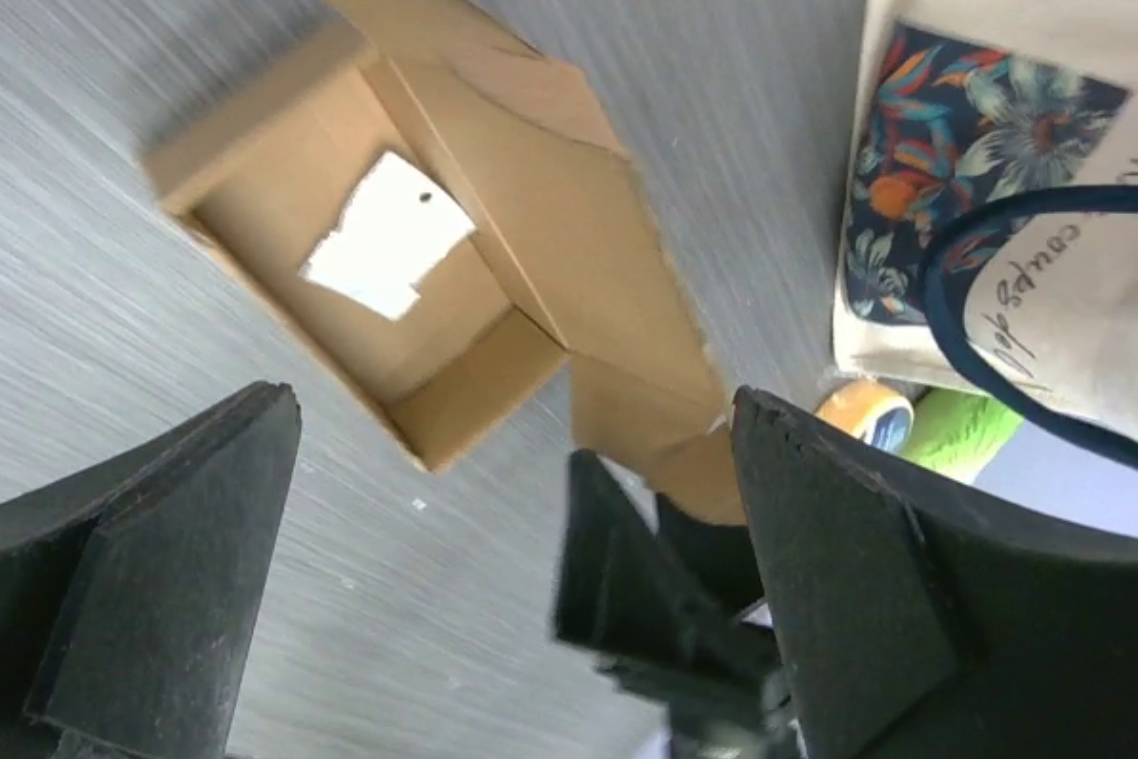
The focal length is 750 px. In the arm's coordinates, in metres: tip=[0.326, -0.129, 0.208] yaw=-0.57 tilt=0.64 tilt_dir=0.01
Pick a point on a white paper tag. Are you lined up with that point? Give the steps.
White paper tag: pixel (399, 227)
Going straight down, the gripper lands at: (247, 139)
Offset right in the picture ≈ 0.056 m
Offset up in the picture ≈ -0.048 m
Picture right, in the arm's axes = (cos(yaw), sin(yaw)) = (cos(-0.57), sin(-0.57)) = (0.842, -0.540)
Picture up, in the arm's axes = (-sin(yaw), cos(yaw)) = (0.540, 0.842)
Move = offset right × picture right + offset up × picture up = 0.056 × (0.842, -0.540) + (-0.048) × (0.540, 0.842) = (0.021, -0.071) m
Target = tip + move = (0.326, -0.129) + (0.021, -0.071) = (0.347, -0.200) m
Distance to move = √(0.021² + (-0.071)²) = 0.074 m
Lined up (within 0.02 m)? 0.074 ≥ 0.02, so no
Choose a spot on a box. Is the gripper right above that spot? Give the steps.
Box: pixel (559, 279)
Going straight down, the gripper lands at: (247, 139)
Offset right in the picture ≈ 0.097 m
Offset up in the picture ≈ -0.054 m
Picture right, in the arm's axes = (cos(yaw), sin(yaw)) = (cos(-0.57), sin(-0.57)) = (0.842, -0.540)
Picture up, in the arm's axes = (-sin(yaw), cos(yaw)) = (0.540, 0.842)
Move = offset right × picture right + offset up × picture up = 0.097 × (0.842, -0.540) + (-0.054) × (0.540, 0.842) = (0.053, -0.098) m
Target = tip + move = (0.326, -0.129) + (0.053, -0.098) = (0.379, -0.227) m
Distance to move = √(0.053² + (-0.098)²) = 0.111 m
Lined up (within 0.02 m)? 0.111 ≥ 0.02, so no
